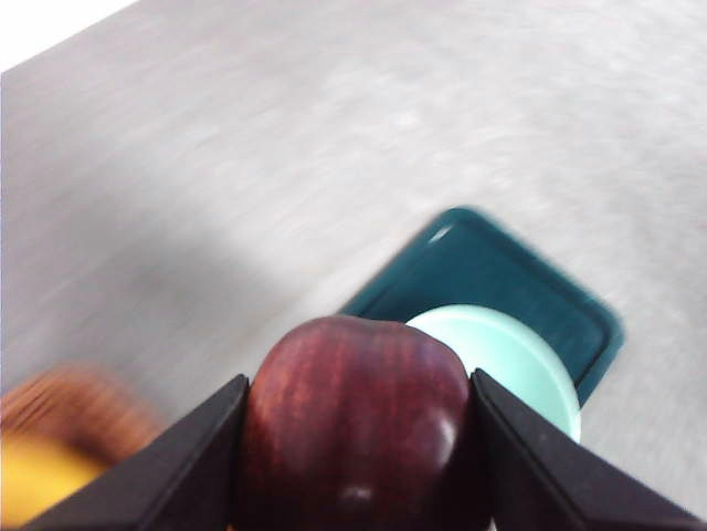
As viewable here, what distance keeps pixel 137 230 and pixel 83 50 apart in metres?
0.201

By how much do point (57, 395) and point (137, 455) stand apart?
0.728 ft

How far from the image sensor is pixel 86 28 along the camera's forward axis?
1.527 feet

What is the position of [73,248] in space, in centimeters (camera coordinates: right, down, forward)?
(-21.0, -1.3, 36.7)

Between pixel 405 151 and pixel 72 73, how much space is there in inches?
11.75

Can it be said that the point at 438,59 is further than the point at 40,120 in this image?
Yes

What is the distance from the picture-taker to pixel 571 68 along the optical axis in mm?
496

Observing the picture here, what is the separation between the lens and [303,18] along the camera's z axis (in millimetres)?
495

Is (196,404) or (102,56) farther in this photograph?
(102,56)

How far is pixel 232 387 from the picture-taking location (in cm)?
11.3

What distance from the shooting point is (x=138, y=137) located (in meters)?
0.415

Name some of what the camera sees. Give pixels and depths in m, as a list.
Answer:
- plum (360,426): 0.089 m

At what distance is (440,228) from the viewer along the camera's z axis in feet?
1.304

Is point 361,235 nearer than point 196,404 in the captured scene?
No

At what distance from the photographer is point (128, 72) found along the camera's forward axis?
1.459ft

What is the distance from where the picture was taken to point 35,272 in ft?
1.169

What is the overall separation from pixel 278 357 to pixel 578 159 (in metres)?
0.415

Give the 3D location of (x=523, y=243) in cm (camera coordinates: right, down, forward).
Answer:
(12.7, -1.8, 39.5)
